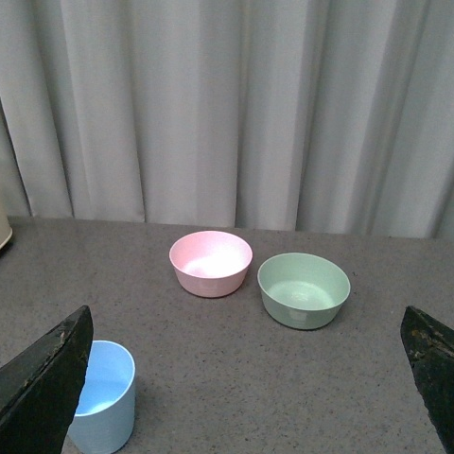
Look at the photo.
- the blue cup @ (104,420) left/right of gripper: Left.
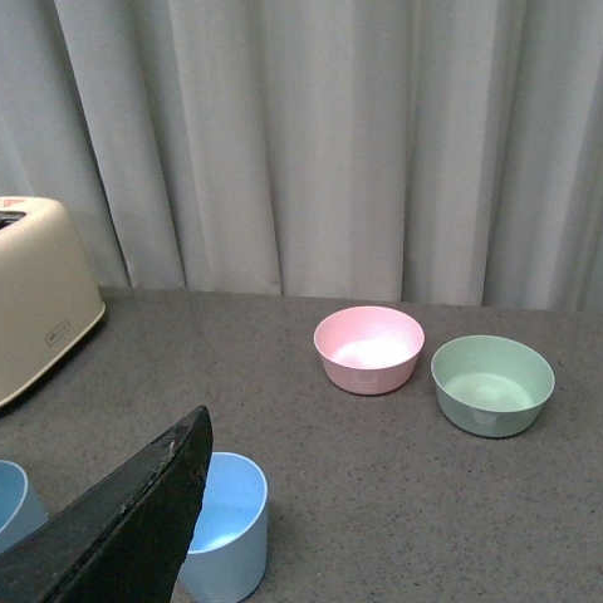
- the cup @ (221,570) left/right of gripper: Left.
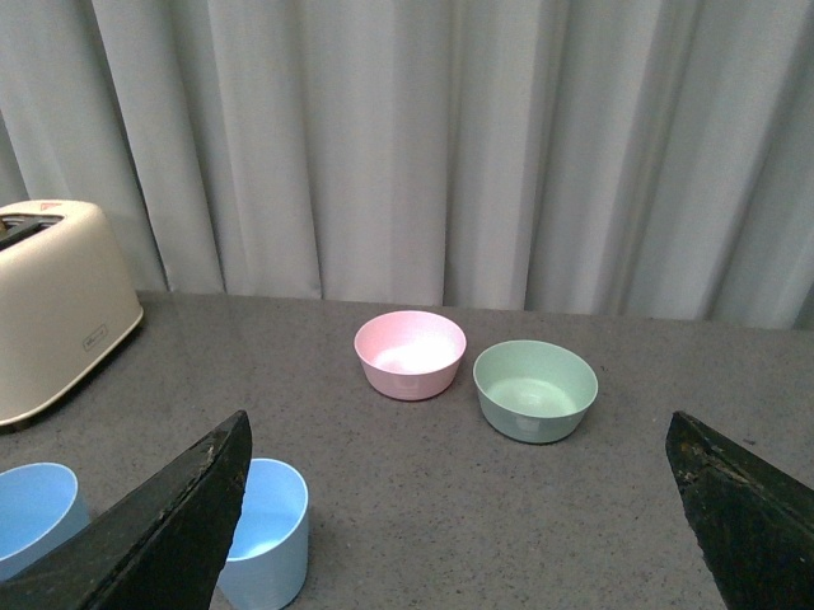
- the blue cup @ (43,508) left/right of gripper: Left.
